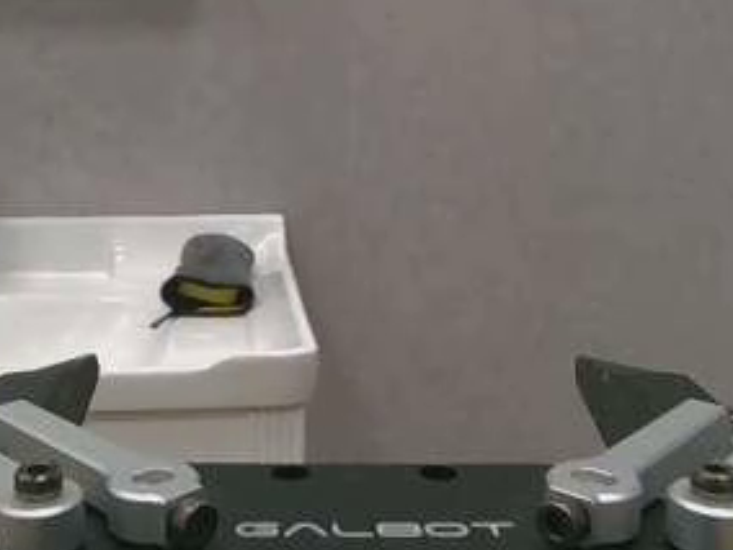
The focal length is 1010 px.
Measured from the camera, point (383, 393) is 1.40 m away.
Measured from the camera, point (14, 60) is 1.22 m away.
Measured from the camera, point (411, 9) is 1.27 m away.
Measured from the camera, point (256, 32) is 1.25 m away.
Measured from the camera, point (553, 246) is 1.38 m away.
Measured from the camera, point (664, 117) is 1.36 m away.
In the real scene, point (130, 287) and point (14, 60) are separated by 0.32 m, point to point.
